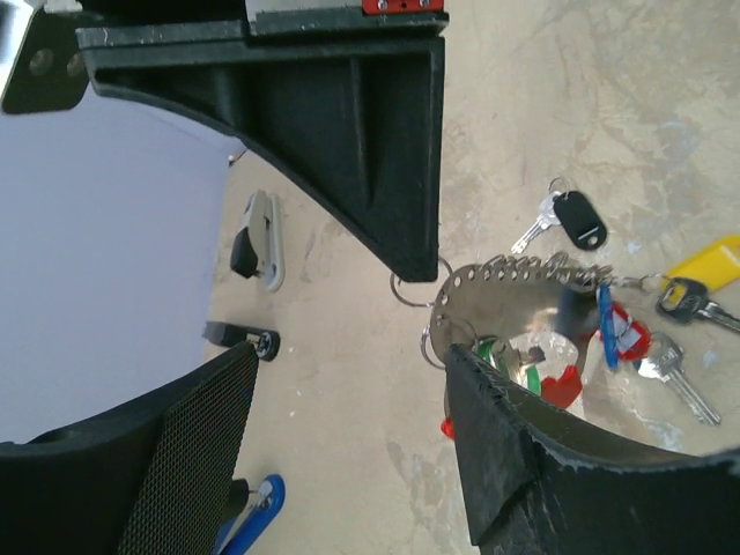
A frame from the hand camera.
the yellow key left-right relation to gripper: right
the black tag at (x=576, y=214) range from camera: 11.9 inches
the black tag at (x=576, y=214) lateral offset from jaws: right 5.7 inches
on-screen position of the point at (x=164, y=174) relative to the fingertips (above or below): above
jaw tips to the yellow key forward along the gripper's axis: 3.2 inches
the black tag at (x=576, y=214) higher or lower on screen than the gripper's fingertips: higher
